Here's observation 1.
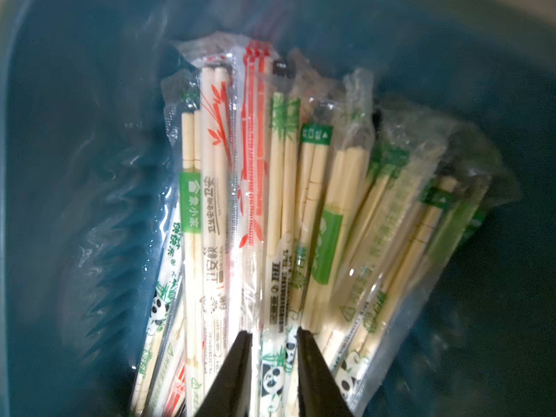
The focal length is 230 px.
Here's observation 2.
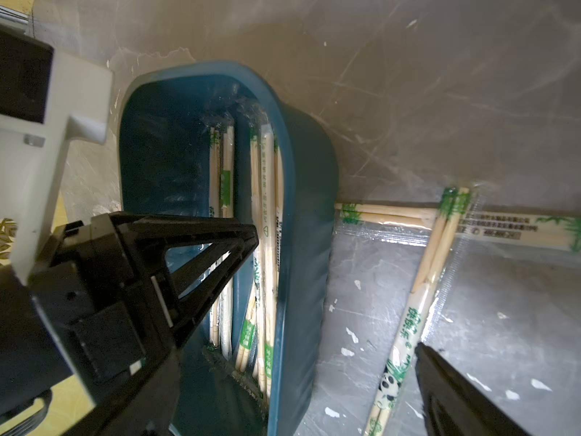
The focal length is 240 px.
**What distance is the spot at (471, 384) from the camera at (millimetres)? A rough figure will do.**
Close to 71 mm.

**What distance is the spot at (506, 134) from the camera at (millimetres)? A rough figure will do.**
That's 107 mm.

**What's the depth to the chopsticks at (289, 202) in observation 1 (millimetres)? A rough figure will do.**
Around 94 mm.

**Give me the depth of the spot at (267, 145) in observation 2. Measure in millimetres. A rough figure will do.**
It's about 173 mm away.

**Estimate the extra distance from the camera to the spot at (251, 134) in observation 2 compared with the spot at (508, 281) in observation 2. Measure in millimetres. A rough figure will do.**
71 mm more distance.

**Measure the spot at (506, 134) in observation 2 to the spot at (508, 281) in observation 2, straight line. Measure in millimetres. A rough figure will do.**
The distance is about 62 mm.

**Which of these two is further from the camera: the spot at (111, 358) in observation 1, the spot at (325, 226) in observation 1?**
The spot at (111, 358) in observation 1, I'd say.

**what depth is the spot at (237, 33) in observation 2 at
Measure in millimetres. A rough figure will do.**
About 182 mm.

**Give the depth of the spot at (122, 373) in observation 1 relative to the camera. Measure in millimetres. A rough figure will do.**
It's 144 mm away.

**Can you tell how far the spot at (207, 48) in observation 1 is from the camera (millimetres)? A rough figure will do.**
Depth: 84 mm.

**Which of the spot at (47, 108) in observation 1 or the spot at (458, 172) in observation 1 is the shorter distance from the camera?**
The nearer one is the spot at (47, 108) in observation 1.

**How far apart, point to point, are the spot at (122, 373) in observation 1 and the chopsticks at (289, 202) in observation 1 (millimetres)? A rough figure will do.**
Looks like 154 mm.

